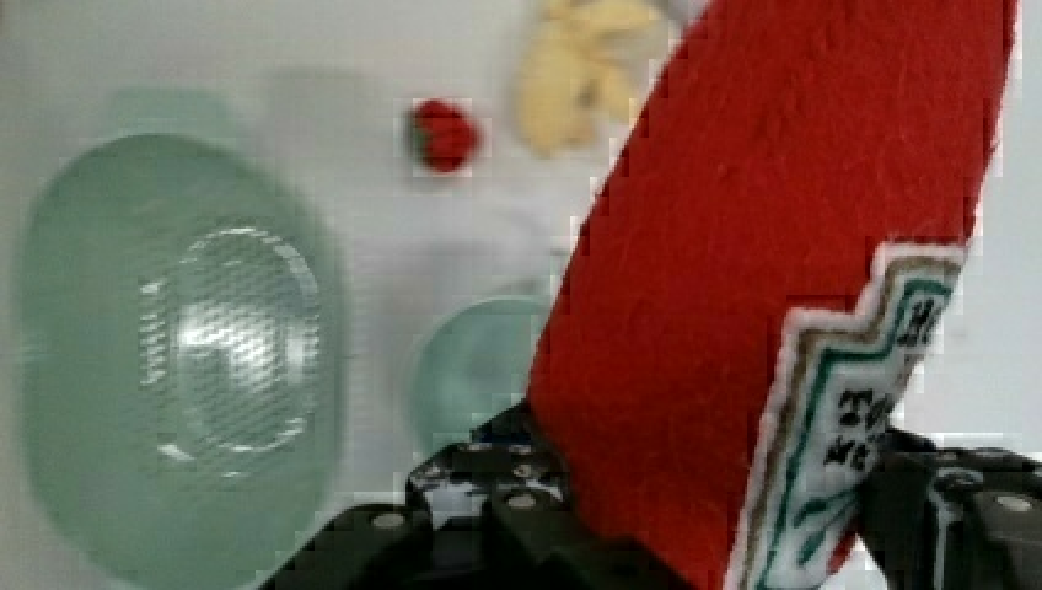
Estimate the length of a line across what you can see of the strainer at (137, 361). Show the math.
Actual span ~ 18.6 cm
Opposite edges: (25, 361), (342, 361)
Span in the image = 342 - 25 = 317 px
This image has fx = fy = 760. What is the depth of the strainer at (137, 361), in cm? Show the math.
Distance from the camera = focal length * actual span / span in the image = 760 * 18.6 / 317 = 44.6 cm
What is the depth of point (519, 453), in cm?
12.9
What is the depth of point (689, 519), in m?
0.13
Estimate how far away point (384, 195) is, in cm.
46.3
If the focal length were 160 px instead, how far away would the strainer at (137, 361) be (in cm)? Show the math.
Distance from the camera = focal length * actual span / span in the image = 160 * 18.6 / 317 = 9.4 cm
